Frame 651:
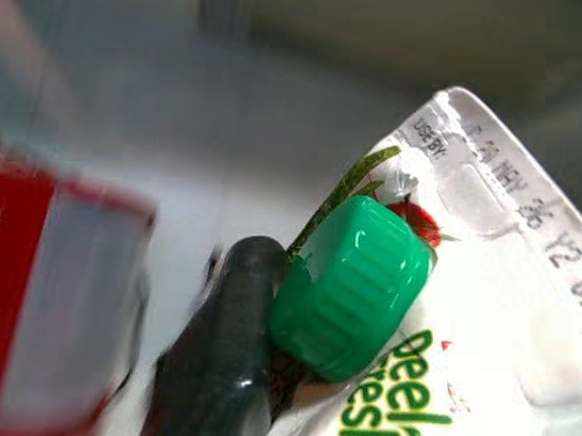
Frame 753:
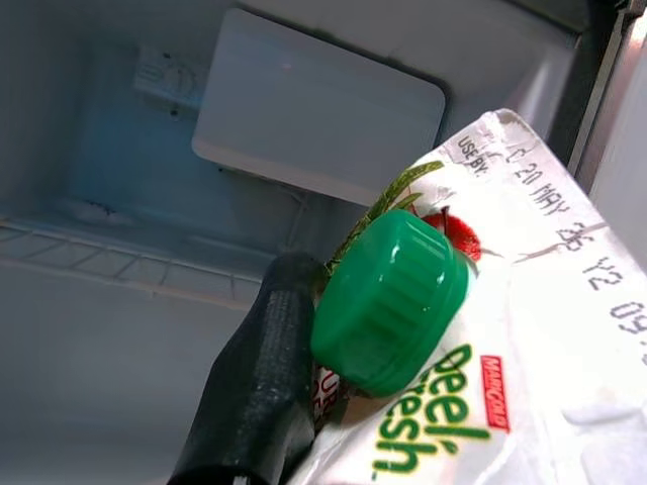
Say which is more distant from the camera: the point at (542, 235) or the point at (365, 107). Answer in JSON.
{"answer": "point at (365, 107)"}

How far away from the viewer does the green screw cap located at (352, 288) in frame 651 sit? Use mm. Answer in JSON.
{"answer_mm": 61}

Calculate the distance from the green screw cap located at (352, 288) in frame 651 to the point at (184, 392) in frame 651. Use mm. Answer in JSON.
{"answer_mm": 33}

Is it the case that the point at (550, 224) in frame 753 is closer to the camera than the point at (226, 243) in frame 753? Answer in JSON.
{"answer": true}

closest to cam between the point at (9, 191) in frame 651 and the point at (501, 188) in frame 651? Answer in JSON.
{"answer": "point at (501, 188) in frame 651"}

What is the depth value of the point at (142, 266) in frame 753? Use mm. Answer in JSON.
{"answer_mm": 346}

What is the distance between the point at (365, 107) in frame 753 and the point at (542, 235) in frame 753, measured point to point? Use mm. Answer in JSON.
{"answer_mm": 262}

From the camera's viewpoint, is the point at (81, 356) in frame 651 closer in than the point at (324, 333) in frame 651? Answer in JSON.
{"answer": false}

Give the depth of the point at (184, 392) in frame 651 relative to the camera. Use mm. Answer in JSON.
{"answer_mm": 66}

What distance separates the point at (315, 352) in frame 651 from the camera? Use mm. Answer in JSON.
{"answer_mm": 64}

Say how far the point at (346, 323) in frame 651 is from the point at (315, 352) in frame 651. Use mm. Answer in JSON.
{"answer_mm": 7}

